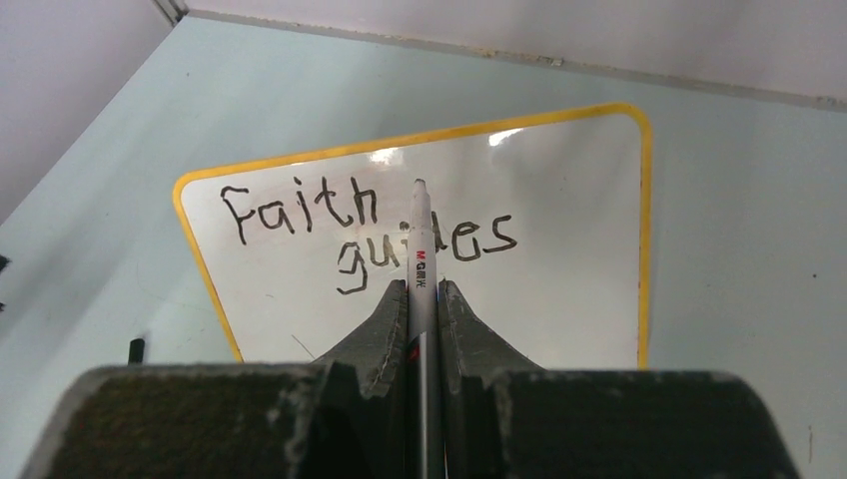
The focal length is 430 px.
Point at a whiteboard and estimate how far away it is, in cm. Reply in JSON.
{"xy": [295, 219], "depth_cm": 27.7}
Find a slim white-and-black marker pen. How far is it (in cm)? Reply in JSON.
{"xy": [424, 443], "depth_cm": 9.0}
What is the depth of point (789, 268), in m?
0.348
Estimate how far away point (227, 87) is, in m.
0.584
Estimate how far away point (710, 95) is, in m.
0.440
